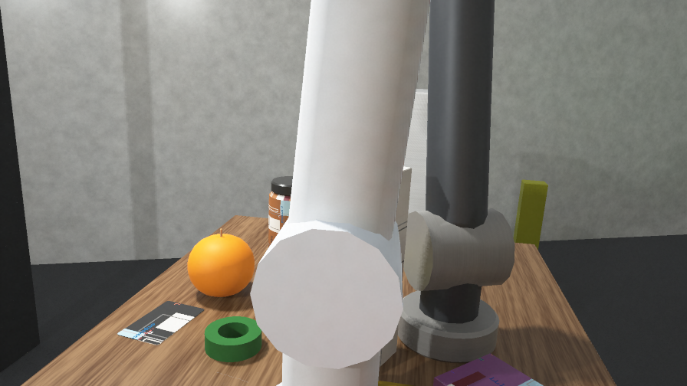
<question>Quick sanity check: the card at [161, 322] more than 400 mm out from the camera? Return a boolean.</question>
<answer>True</answer>
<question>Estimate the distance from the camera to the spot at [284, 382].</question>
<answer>I'd estimate 362 mm.</answer>
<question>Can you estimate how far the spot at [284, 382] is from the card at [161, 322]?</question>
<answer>I get 270 mm.</answer>
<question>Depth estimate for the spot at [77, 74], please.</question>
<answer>It's 2467 mm away.</answer>
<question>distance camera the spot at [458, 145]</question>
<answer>I'd say 508 mm.</answer>
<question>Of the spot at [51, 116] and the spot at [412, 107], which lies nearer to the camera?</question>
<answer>It looks like the spot at [412, 107] is nearer.</answer>
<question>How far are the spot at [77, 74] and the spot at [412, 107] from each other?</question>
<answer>Just about 2582 mm.</answer>
